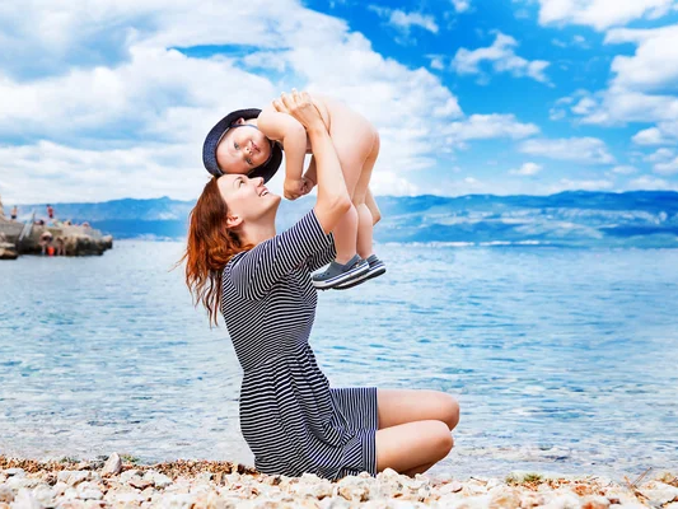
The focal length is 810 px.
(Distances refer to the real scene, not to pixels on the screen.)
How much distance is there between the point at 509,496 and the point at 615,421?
377cm

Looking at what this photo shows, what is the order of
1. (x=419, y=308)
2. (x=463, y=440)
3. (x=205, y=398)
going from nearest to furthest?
(x=463, y=440) → (x=205, y=398) → (x=419, y=308)

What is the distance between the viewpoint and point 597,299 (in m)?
17.4

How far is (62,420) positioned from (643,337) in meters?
7.86

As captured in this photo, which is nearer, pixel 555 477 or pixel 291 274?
pixel 291 274

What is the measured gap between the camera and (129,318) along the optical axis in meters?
12.6

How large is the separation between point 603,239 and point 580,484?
75.2m

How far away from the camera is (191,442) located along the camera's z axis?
16.4 ft

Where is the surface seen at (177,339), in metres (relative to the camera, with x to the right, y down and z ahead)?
(-2.00, 1.05, 10.08)

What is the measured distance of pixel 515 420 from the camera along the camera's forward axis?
223 inches

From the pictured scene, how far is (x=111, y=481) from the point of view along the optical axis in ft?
9.96

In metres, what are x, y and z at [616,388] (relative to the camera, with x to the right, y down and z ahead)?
(2.42, 1.17, 7.08)

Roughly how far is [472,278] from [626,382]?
18.2 metres

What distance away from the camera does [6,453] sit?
463 cm

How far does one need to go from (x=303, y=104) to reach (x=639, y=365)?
6.59 m

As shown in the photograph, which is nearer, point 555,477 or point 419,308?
point 555,477

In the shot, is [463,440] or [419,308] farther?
[419,308]

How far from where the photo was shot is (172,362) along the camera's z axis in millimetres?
8145

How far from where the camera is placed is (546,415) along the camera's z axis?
5904 millimetres

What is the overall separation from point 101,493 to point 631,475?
2.95 metres

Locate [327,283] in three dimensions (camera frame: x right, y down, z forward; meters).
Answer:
(-0.04, 0.10, 2.96)

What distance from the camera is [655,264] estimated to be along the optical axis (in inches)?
1425

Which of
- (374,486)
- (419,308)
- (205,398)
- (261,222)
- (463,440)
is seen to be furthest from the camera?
(419,308)
